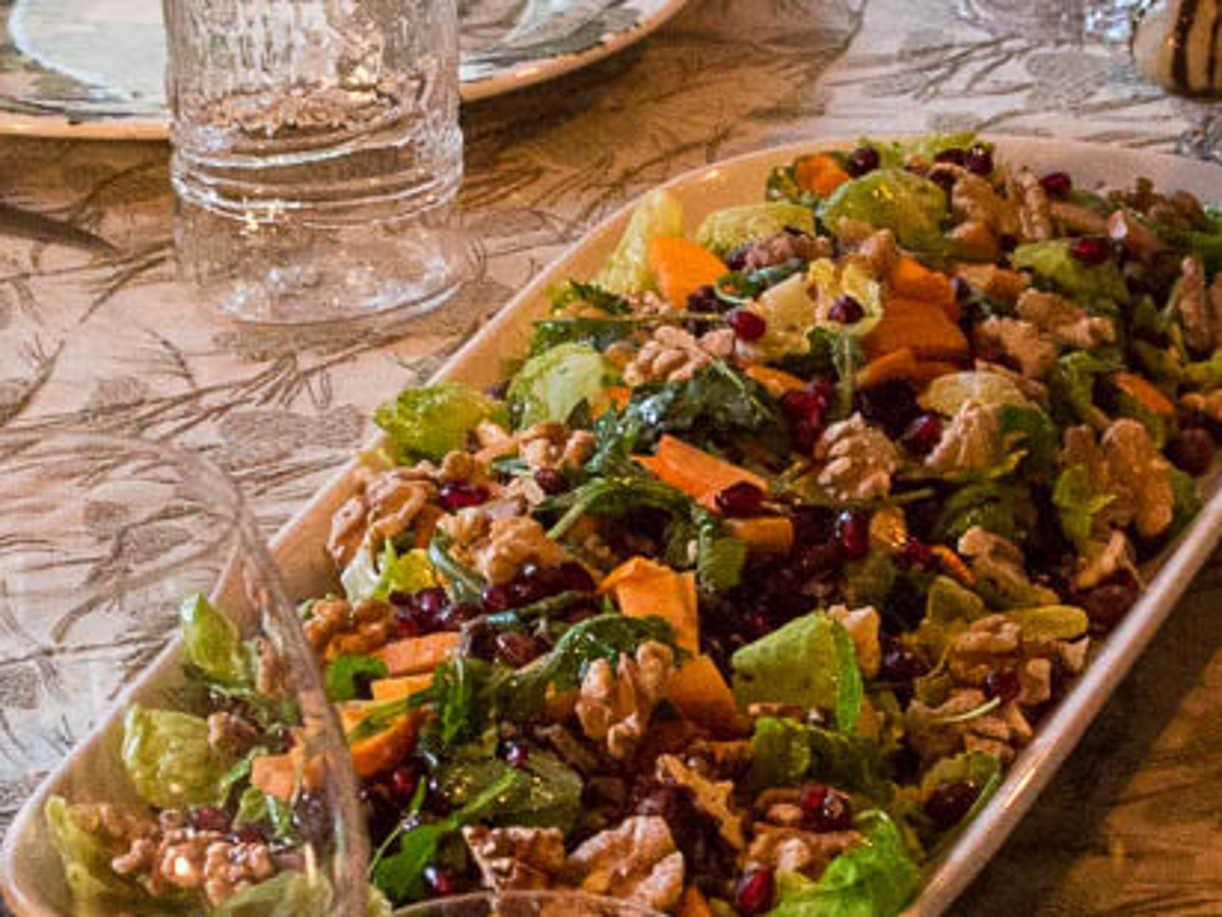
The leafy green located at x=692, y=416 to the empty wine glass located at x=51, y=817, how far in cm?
Around 29.7 cm
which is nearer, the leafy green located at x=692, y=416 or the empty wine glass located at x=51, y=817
The empty wine glass
